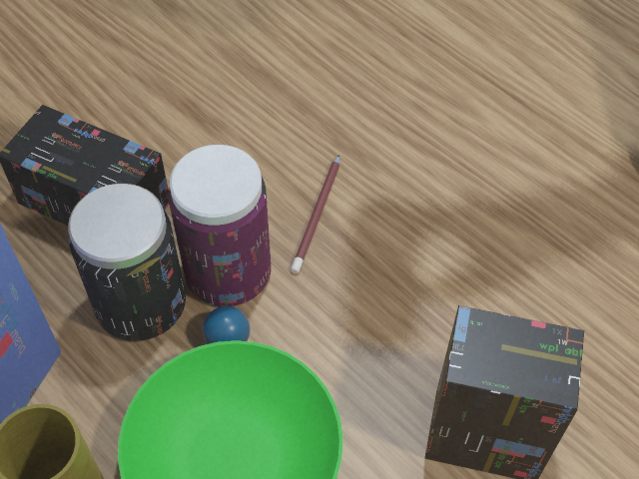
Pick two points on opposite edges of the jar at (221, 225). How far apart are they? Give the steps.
Physical span ≈ 8.0 cm
Endpoints: (175, 235), (266, 216)
Apparent span = √((266 − 175)² + (235 − 216)²) = 93 px
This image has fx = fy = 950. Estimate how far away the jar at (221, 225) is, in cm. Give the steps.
Distance from the camera = focal length × physical span / apparent span = 950 × 8.0 / 93 = 81.7 cm
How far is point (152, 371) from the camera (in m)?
0.857
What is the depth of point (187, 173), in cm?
79.7
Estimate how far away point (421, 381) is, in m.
0.854
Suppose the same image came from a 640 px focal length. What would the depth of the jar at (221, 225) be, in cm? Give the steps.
Distance from the camera = focal length × physical span / apparent span = 640 × 8.0 / 93 = 55.1 cm
